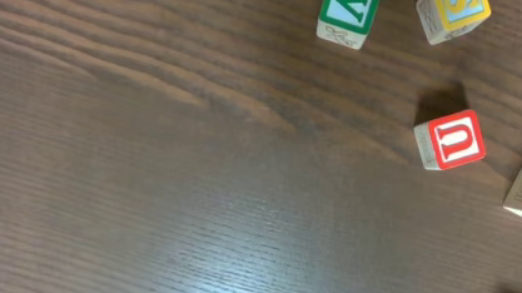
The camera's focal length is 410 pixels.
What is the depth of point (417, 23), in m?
0.265
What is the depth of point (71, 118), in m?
0.262
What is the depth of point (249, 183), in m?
0.270
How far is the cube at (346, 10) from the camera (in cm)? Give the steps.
True size ≈ 3.0 cm
Opposite edges: (323, 3), (373, 18)
Size in the image = √((373 - 323)² + (18 - 3)²) = 52 px
Distance = focal length × true size / size in the image = 410 × 3.0 / 52 = 23.7 cm
